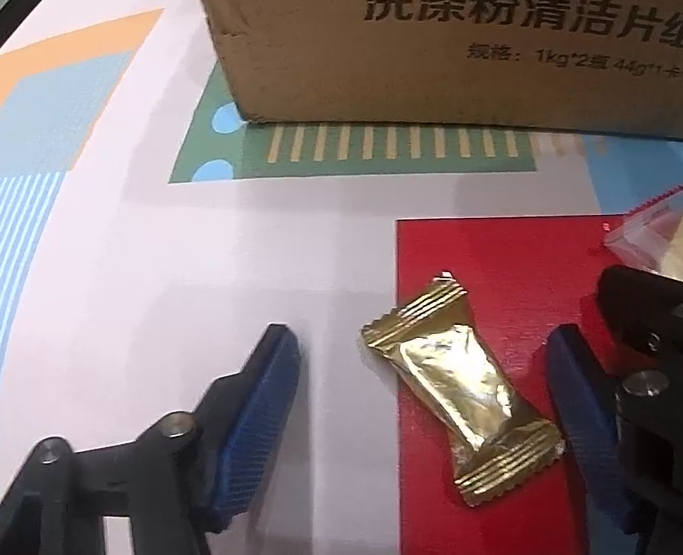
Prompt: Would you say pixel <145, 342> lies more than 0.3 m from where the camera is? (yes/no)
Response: No

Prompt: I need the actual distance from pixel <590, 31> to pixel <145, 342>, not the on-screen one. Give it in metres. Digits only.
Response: 0.165

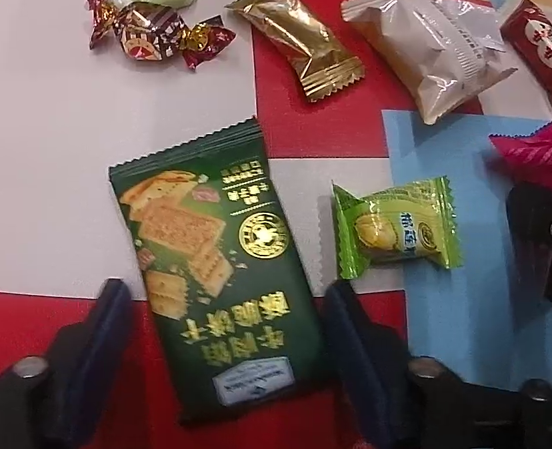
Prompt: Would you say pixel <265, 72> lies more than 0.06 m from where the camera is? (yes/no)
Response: Yes

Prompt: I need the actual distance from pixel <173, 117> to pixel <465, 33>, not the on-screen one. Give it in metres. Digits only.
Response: 0.112

